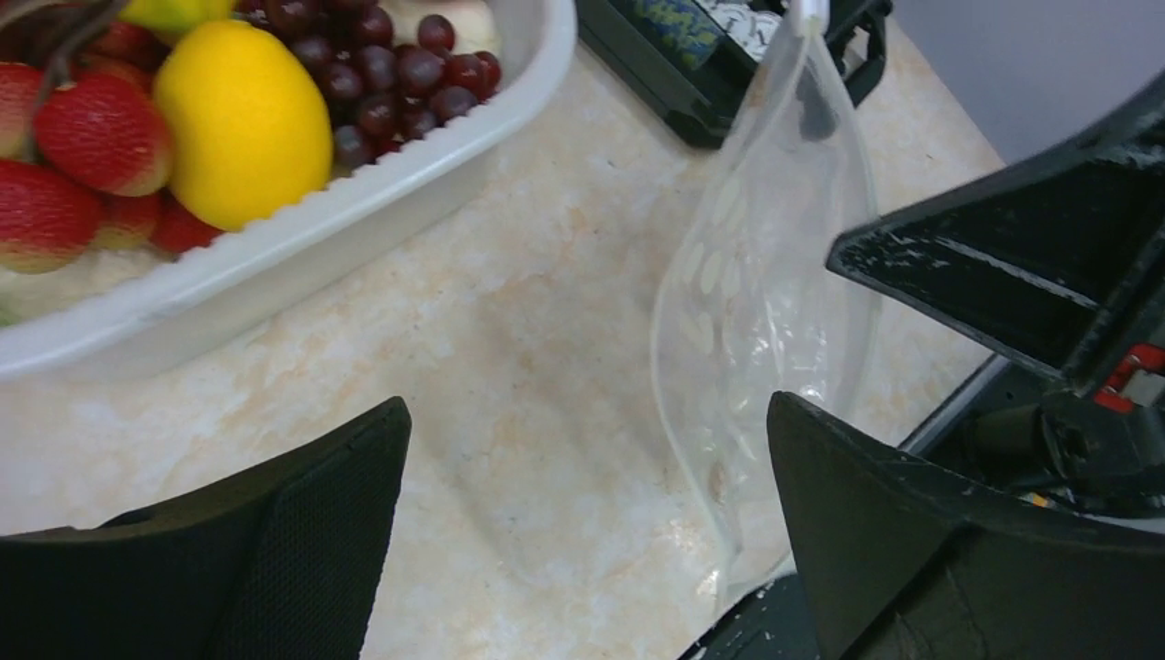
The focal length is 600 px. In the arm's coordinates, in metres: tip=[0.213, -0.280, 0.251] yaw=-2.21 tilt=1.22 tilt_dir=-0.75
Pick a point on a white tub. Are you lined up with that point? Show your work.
White tub: pixel (103, 336)
Where the gripper would land if it went straight down: (486, 482)
Error right in the image ~ -0.148 m
Error up in the image ~ 0.033 m
Image right, in the arm's axes = (cos(yaw), sin(yaw)) = (cos(-2.21), sin(-2.21)) = (-0.597, -0.803)
Image up, in the arm's axes = (-sin(yaw), cos(yaw)) = (0.803, -0.597)
Move = error right * image right + error up * image up = -0.148 * (-0.597, -0.803) + 0.033 * (0.803, -0.597) = (0.115, 0.099) m
Goal = tip + move = (0.213, -0.280) + (0.115, 0.099) = (0.328, -0.181) m
Distance to move = sqrt(0.115**2 + 0.099**2) = 0.152 m
Lined up (within 0.02 m)? 0.152 >= 0.02, so no
